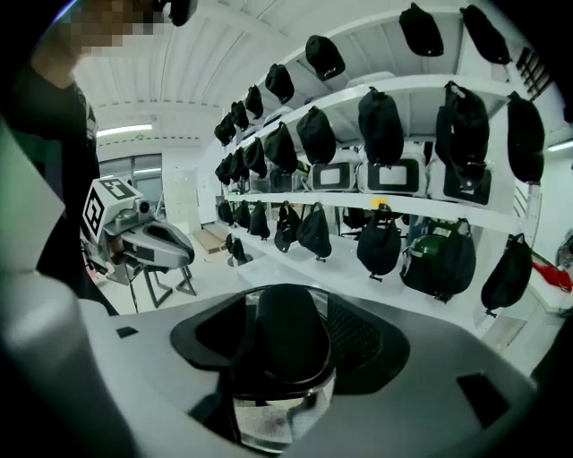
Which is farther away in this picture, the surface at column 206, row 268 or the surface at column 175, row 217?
the surface at column 175, row 217
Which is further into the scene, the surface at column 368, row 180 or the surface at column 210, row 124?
the surface at column 210, row 124
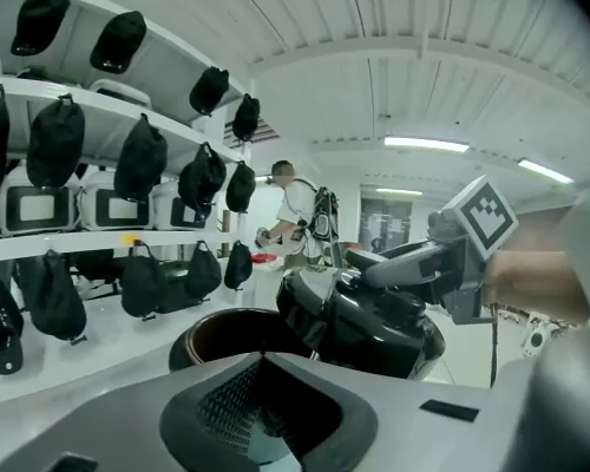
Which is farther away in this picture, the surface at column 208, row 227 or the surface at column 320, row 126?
the surface at column 320, row 126
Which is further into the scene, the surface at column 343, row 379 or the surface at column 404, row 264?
the surface at column 404, row 264
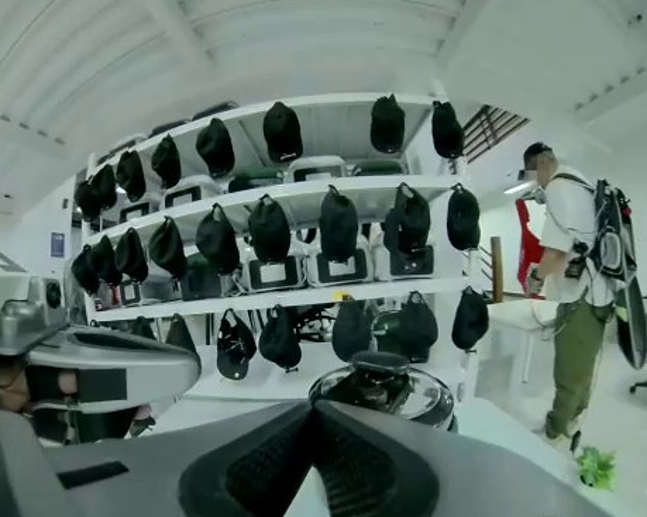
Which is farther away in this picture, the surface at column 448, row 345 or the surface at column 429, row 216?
the surface at column 448, row 345
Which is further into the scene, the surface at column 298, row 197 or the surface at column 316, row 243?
the surface at column 316, row 243
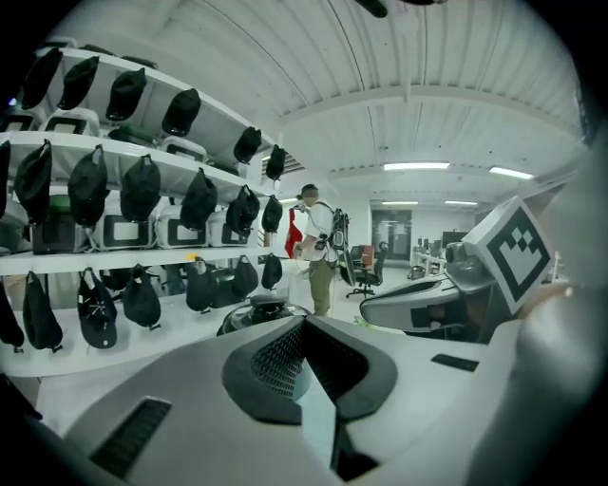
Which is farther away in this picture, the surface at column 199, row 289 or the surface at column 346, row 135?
the surface at column 346, row 135
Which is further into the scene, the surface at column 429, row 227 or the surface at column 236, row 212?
the surface at column 429, row 227
